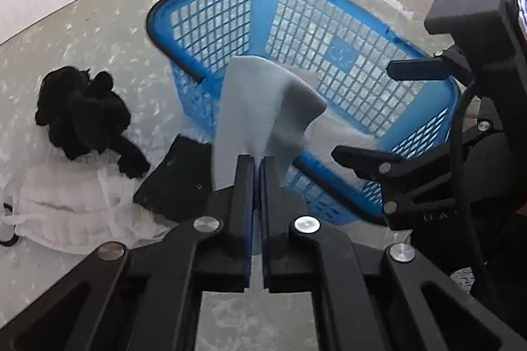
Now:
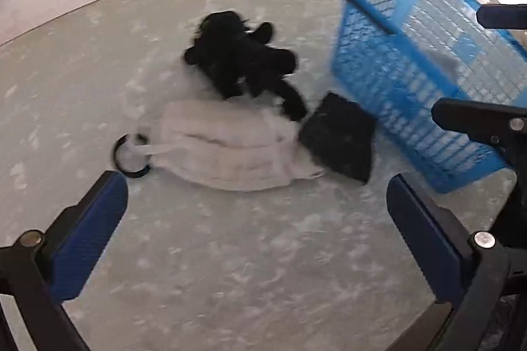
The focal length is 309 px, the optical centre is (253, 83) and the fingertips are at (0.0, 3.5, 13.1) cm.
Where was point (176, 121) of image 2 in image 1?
[30, 190]
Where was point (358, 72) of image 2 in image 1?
[202, 112]
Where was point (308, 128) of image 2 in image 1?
[149, 184]
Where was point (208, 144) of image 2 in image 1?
[57, 211]
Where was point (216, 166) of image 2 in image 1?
[66, 232]
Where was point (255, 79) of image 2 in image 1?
[91, 139]
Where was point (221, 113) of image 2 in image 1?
[67, 177]
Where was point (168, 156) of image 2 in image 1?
[27, 225]
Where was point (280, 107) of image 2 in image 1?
[117, 165]
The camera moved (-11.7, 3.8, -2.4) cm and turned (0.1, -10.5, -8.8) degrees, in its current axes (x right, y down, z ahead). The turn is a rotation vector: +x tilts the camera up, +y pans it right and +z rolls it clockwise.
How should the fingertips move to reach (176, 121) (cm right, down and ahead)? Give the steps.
Same point in image 1: (30, 190)
Lens distortion: too large to triangulate
Estimated depth ≈ 31.1 cm
Right of the camera ≈ -8.1 cm
Down from the camera ≈ 4.0 cm
From the fingertips = (right, down, depth) − fingertips = (-8.1, 4.0, 31.1) − (0.0, 3.5, 13.1) = (-8.1, 0.5, 18.0) cm
Between the fingers? no
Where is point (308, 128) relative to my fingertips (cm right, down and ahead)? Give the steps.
Same point in image 1: (149, 184)
Lens distortion: too large to triangulate
Estimated depth ≈ 30.7 cm
Right of the camera ≈ 5.6 cm
Down from the camera ≈ 4.6 cm
From the fingertips = (right, down, depth) − fingertips = (5.6, 4.6, 30.7) − (0.0, 3.5, 13.1) = (5.6, 1.1, 17.6) cm
Between the fingers? no
